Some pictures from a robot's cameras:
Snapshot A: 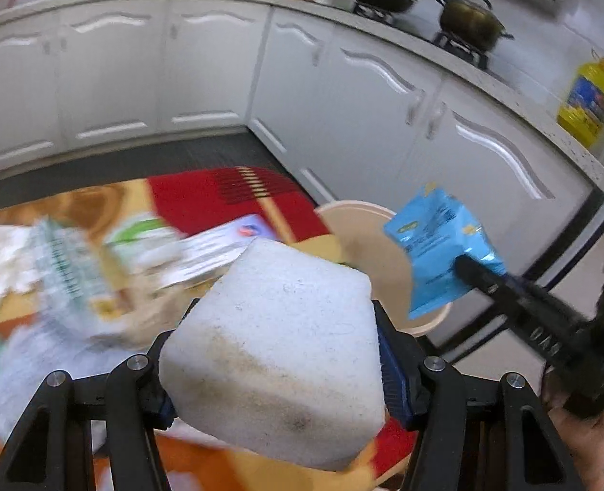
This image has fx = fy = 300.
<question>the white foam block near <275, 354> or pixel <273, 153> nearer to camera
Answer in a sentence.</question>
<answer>The nearer to the camera, of the white foam block near <275, 354> and pixel <273, 153>, is the white foam block near <275, 354>.</answer>
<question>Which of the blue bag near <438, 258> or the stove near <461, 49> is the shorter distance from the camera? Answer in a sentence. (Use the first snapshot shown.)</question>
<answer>Of the blue bag near <438, 258> and the stove near <461, 49>, the one in front from the camera's view is the blue bag.</answer>
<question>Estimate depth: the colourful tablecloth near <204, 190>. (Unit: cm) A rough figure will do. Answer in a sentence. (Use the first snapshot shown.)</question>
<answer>The camera's distance to the colourful tablecloth near <204, 190> comes out to 34 cm.</answer>
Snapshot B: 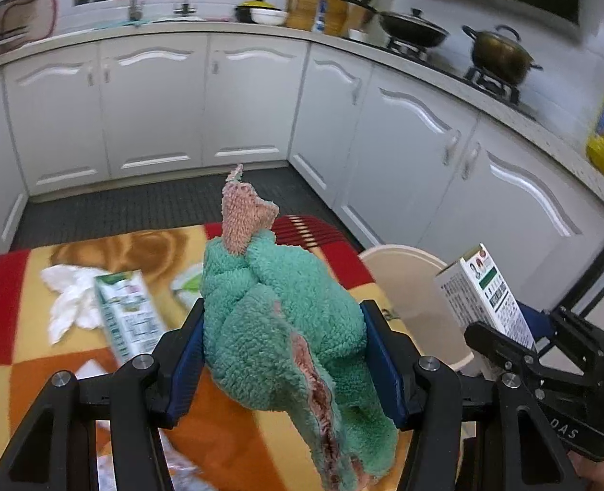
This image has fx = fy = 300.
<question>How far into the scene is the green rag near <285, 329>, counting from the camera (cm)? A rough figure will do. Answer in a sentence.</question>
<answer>The estimated depth of the green rag near <285, 329> from the camera is 8 cm.</answer>
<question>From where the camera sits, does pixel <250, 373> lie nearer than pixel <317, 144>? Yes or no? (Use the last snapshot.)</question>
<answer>yes</answer>
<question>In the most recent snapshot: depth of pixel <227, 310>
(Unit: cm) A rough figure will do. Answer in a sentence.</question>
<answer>From where the picture was taken, pixel <227, 310> is about 9 cm away.</answer>
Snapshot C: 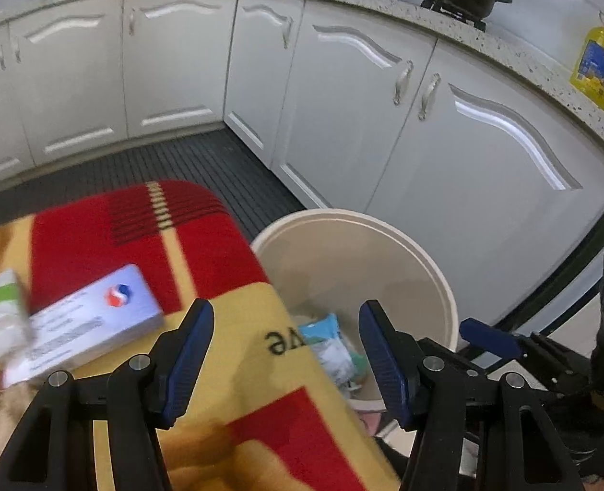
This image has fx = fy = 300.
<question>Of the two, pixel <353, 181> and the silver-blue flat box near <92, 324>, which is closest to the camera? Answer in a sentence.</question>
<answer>In the comparison between pixel <353, 181> and the silver-blue flat box near <92, 324>, the closer to the camera is the silver-blue flat box near <92, 324>.</answer>
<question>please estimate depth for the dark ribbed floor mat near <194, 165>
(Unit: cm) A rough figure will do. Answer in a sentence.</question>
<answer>The dark ribbed floor mat near <194, 165> sits 113 cm from the camera.</answer>
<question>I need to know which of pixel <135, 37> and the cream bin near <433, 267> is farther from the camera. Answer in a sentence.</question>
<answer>Depth comparison of pixel <135, 37> and the cream bin near <433, 267>: the farther is pixel <135, 37>.</answer>
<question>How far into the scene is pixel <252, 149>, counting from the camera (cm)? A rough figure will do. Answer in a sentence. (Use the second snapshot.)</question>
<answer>From the lens, pixel <252, 149> is about 143 cm away.</answer>
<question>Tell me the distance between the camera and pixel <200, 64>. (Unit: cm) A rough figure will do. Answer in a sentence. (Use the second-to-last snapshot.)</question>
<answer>The camera sees pixel <200, 64> at a depth of 101 cm.</answer>
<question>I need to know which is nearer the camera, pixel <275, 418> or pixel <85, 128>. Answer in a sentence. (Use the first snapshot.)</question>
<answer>For pixel <275, 418> versus pixel <85, 128>, closer to the camera is pixel <275, 418>.</answer>
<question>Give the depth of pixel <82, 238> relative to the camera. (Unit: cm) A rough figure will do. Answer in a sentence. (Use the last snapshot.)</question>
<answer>The camera's distance to pixel <82, 238> comes out to 20 cm.</answer>
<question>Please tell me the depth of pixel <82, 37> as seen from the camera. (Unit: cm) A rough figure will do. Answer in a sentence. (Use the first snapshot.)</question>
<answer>Pixel <82, 37> appears at a camera distance of 66 cm.</answer>
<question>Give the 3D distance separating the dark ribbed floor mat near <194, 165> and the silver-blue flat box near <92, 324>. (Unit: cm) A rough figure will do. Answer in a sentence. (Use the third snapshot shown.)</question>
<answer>distance from the dark ribbed floor mat near <194, 165> to the silver-blue flat box near <92, 324> is roughly 110 cm</answer>
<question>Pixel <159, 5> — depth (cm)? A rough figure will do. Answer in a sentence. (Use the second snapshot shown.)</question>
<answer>The camera's distance to pixel <159, 5> comes out to 103 cm.</answer>
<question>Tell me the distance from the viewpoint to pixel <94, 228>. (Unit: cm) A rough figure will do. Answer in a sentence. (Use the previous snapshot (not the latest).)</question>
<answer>Pixel <94, 228> lies at roughly 100 cm from the camera.</answer>
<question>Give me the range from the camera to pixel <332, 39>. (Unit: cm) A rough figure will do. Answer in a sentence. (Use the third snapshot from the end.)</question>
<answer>The depth at pixel <332, 39> is 83 cm.</answer>
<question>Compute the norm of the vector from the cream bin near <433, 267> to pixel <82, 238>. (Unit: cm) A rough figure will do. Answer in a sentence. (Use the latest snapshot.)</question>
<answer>The segment joining the cream bin near <433, 267> and pixel <82, 238> has a length of 41 cm.</answer>
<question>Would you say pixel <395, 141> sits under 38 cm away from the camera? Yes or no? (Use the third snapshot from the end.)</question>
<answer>no</answer>
